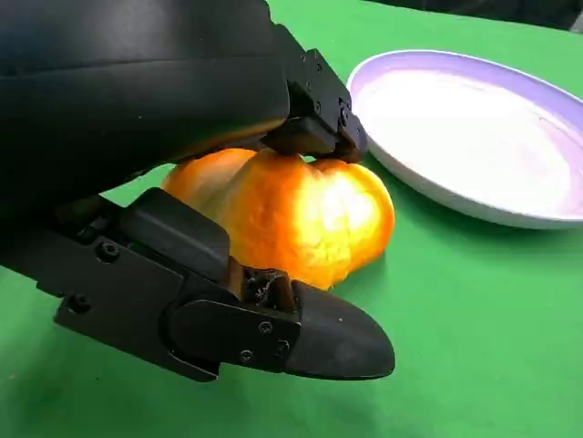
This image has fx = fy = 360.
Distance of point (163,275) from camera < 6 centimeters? no
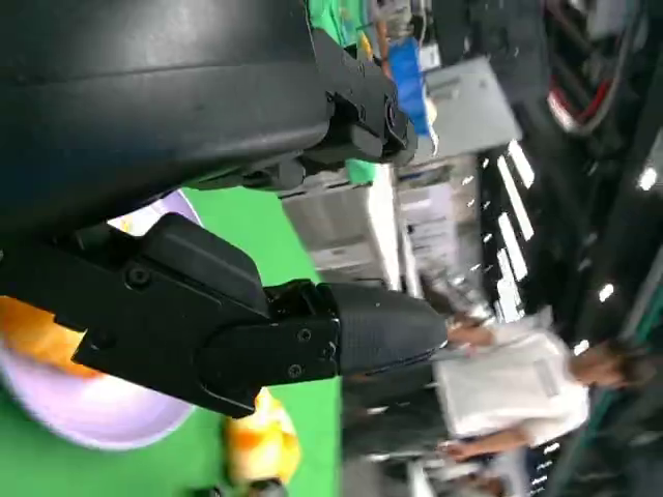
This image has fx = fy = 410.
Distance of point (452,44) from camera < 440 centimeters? yes
